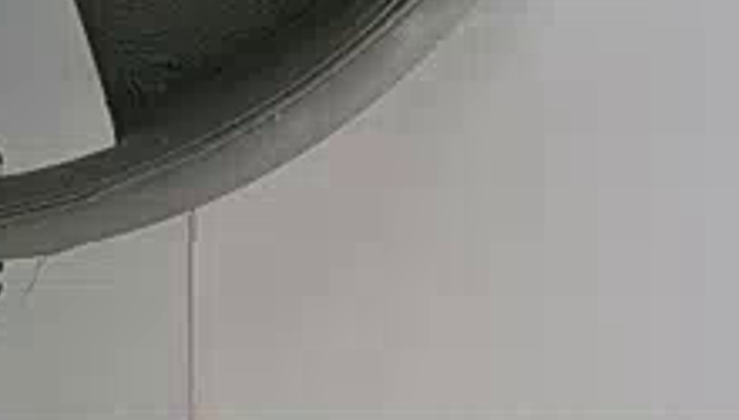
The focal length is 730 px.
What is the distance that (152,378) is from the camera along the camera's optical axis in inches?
16.25

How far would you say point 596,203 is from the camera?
435 millimetres

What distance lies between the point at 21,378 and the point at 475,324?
268 millimetres

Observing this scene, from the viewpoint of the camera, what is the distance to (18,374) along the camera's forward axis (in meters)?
0.41

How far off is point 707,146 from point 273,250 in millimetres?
258

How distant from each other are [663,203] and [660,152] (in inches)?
1.15

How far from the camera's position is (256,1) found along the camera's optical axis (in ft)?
0.46

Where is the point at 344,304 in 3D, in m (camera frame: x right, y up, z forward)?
(-0.016, -0.055, 0.423)

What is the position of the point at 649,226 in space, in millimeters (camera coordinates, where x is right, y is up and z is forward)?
(160, -10, 436)

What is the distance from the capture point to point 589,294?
43.2 cm

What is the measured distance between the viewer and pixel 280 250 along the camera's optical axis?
0.42 m

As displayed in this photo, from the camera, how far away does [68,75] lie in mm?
420

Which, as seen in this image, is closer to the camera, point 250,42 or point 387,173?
point 250,42

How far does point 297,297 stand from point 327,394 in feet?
0.19

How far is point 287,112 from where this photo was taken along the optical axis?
11.9 centimetres

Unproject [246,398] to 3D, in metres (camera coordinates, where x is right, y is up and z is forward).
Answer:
(-0.072, -0.109, 0.415)

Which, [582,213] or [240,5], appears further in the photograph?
[582,213]

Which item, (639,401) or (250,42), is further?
(639,401)

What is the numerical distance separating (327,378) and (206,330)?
2.97 inches

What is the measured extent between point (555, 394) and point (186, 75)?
345mm

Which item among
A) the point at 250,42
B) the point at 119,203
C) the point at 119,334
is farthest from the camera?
the point at 119,334

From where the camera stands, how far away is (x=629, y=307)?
433 millimetres

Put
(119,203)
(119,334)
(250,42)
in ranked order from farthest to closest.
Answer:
(119,334)
(250,42)
(119,203)
